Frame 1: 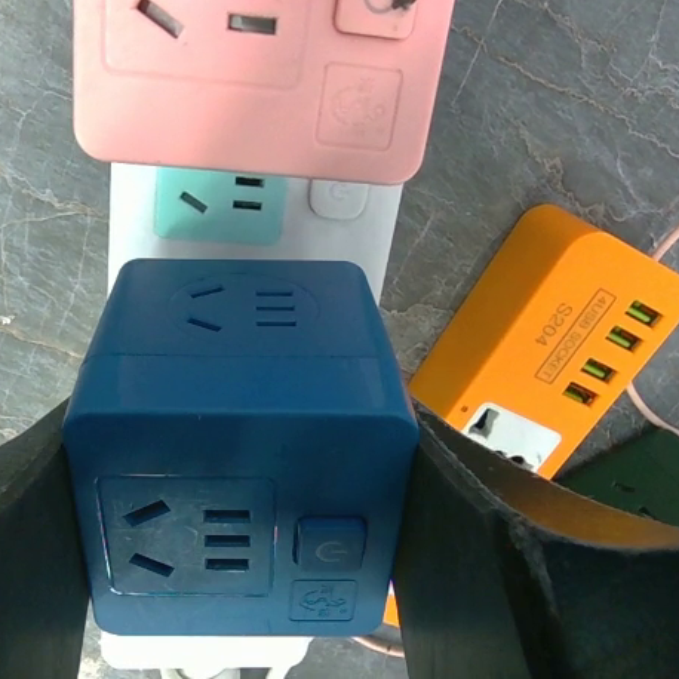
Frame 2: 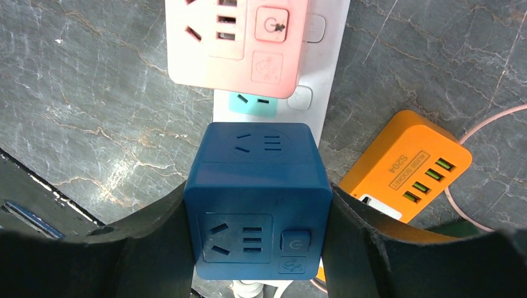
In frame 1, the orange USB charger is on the right.
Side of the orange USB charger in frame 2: right.
